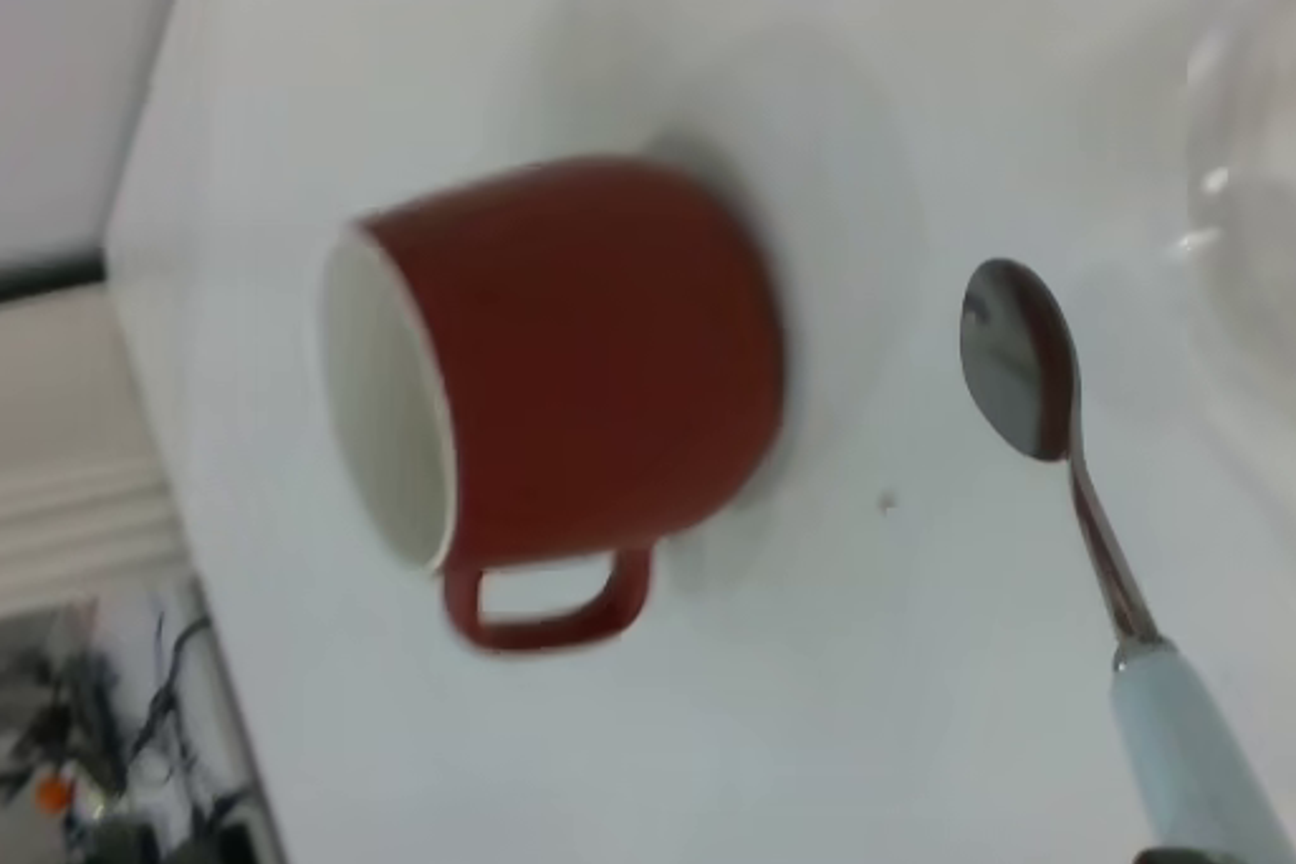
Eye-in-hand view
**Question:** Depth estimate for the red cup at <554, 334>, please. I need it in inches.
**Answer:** ~13 in

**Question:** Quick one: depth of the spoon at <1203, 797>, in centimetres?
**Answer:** ~13 cm

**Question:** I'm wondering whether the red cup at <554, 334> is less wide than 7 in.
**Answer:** yep

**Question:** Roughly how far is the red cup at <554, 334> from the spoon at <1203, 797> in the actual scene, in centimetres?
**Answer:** ~22 cm

